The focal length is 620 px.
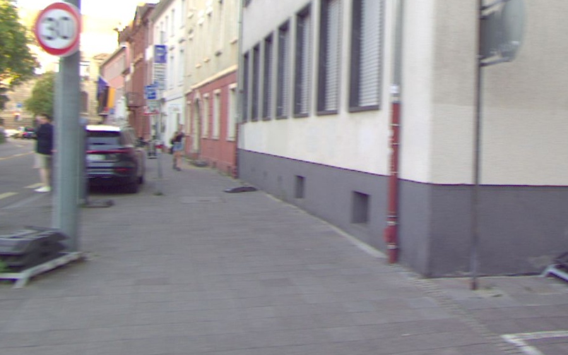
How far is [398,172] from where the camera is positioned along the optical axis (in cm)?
711

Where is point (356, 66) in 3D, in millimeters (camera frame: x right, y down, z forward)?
(1069, -1577, 9058)

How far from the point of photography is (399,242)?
23.2 feet

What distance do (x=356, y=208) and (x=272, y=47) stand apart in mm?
6586

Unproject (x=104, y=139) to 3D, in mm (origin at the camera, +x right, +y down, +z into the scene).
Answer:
(-4126, -871, 15159)

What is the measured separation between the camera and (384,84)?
7542 mm

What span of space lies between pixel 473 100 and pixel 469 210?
3.55 ft

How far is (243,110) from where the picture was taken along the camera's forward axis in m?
19.6

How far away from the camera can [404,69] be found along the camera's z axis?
22.7 feet

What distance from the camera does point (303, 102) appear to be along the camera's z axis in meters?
12.2

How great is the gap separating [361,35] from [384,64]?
4.68 ft

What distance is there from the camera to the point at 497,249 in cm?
657

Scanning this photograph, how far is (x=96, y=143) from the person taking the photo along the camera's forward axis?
15.0 m

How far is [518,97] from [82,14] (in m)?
4.86

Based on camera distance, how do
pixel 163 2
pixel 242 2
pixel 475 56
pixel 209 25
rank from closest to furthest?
pixel 475 56, pixel 242 2, pixel 209 25, pixel 163 2

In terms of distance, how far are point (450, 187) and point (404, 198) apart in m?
0.67

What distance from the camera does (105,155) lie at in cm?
1506

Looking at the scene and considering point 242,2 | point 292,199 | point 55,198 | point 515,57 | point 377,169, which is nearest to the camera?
point 515,57

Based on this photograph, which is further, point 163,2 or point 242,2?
point 163,2

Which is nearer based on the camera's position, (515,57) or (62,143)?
(515,57)

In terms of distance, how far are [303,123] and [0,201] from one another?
6.22 metres

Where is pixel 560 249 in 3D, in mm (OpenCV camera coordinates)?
(2963, 751, 6392)
